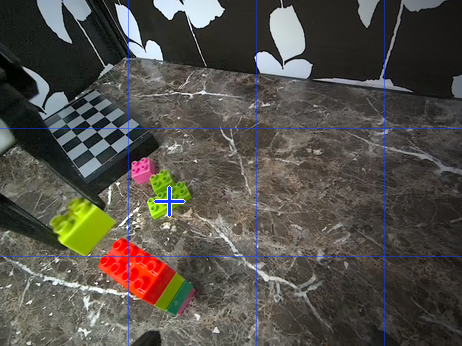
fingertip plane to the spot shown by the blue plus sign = 26.6cm
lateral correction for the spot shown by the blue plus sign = Left
